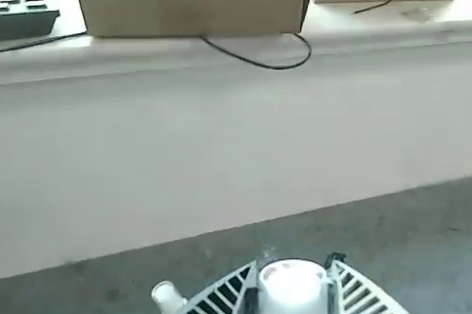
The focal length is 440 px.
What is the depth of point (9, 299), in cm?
49.2
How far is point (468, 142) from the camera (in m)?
0.66
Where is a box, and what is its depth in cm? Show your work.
Position in the image: (123, 6)
Edge pixels: (81, 6), (306, 6)
Apparent size = 306 − 81 = 225 px
Real size ≈ 18.8 cm
Depth = focal length × real size / apparent size = 440 × 18.8 / 225 = 36.8 cm
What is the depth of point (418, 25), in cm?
48.6
